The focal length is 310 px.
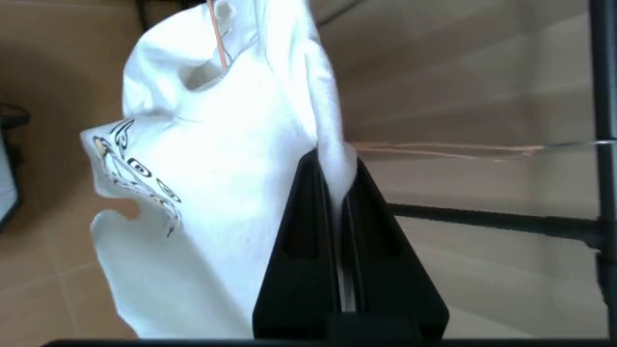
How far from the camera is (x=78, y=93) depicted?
37.37 inches

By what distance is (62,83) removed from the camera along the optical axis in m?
0.92

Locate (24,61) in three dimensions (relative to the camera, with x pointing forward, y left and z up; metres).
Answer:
(0.873, 0.797, 0.320)

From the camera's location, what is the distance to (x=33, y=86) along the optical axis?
2.904 feet

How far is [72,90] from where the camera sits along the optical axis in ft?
3.08

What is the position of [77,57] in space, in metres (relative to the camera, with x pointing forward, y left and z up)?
(0.944, 0.700, 0.358)

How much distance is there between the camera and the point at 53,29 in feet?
2.98

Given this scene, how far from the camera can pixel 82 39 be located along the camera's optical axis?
948 mm

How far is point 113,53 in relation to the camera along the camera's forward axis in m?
1.00

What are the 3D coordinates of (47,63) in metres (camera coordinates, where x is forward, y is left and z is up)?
(0.901, 0.756, 0.325)

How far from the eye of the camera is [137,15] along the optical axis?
1034mm

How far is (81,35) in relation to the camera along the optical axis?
0.95 m
